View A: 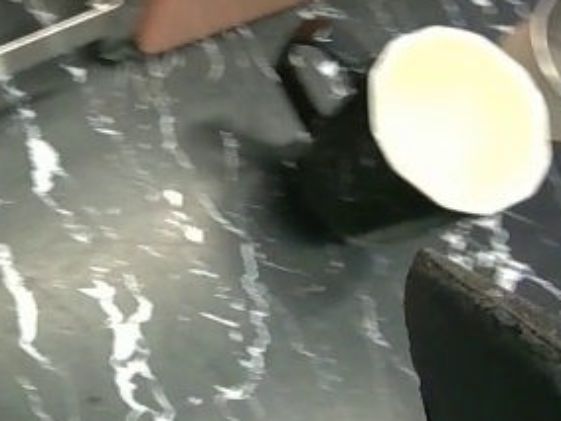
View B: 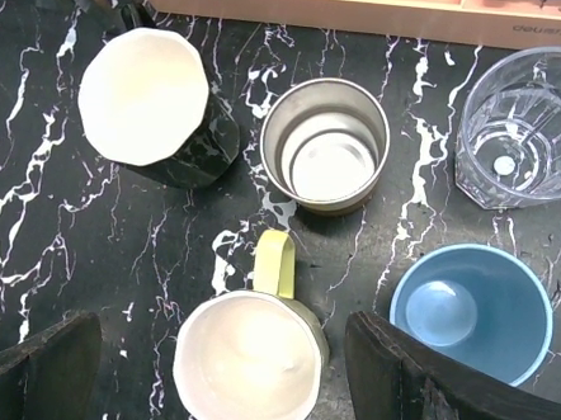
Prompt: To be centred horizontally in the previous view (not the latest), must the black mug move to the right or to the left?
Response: Left

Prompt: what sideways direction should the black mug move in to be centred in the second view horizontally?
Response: Right

